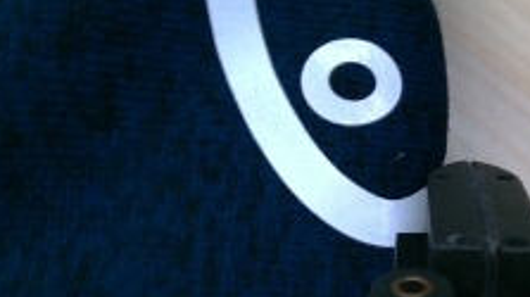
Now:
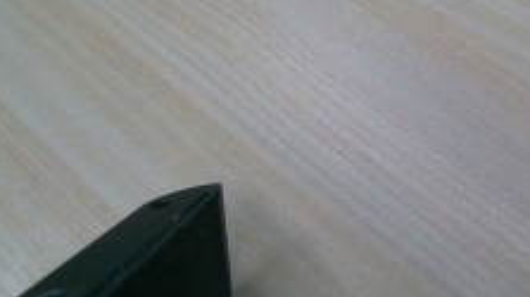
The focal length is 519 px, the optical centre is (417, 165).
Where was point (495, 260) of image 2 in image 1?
out of view
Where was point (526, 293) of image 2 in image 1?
out of view
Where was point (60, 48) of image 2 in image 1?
out of view
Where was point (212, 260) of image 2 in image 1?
on the gripper
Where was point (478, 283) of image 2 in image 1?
out of view
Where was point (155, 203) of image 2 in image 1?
on the gripper
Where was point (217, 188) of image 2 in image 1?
on the gripper
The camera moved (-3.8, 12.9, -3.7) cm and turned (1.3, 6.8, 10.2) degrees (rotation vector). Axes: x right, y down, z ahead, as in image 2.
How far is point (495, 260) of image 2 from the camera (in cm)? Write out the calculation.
Same point in image 1: out of view, so can't triangulate
Estimated depth ≈ 10.4 cm
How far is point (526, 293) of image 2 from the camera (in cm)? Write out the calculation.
Same point in image 1: out of view, so can't triangulate
Estimated depth ≈ 10.1 cm
